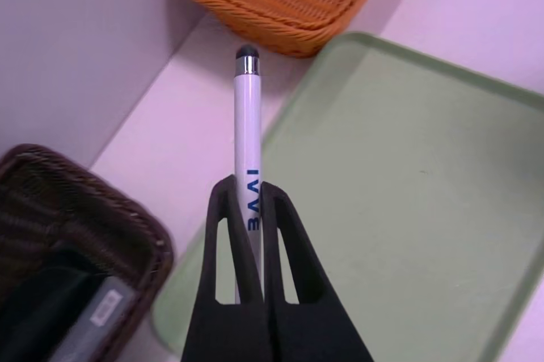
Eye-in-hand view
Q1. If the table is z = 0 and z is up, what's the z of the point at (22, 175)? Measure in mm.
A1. 95 mm

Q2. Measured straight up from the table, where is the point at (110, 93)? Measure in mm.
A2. 47 mm

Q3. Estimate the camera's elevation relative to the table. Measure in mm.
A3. 360 mm

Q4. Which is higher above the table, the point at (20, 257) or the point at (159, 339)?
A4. The point at (20, 257)

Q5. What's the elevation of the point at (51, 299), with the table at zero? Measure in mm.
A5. 55 mm

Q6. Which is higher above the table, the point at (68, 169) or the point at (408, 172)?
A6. The point at (68, 169)

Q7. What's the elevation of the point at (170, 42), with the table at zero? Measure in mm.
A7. 20 mm

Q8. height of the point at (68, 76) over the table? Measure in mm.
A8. 104 mm

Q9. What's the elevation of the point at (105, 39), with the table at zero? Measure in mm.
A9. 96 mm

